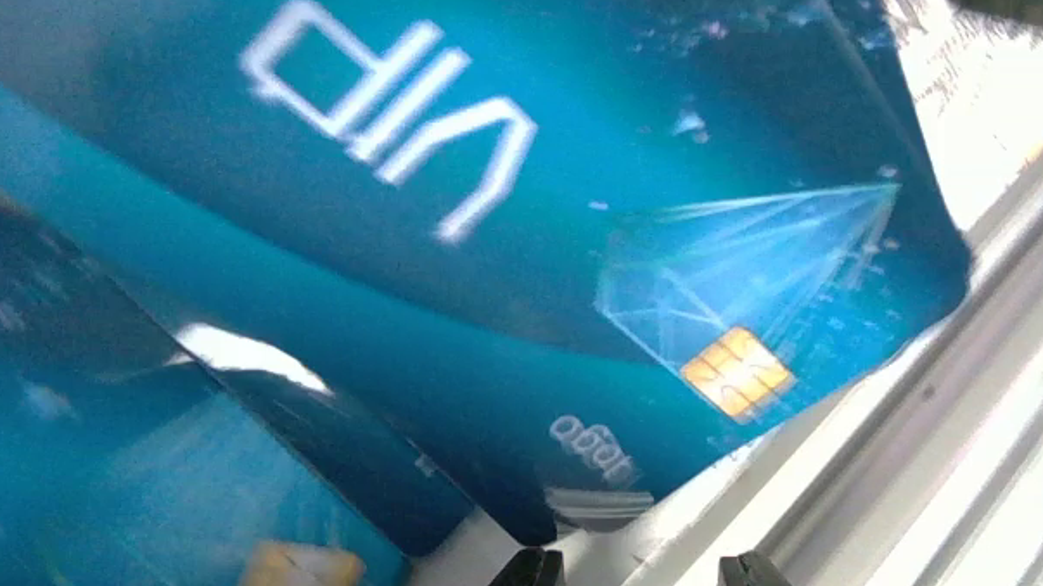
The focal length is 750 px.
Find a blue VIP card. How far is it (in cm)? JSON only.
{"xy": [505, 149], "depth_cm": 6.8}
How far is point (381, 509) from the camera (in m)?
0.078
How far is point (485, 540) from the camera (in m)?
0.086
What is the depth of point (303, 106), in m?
0.061
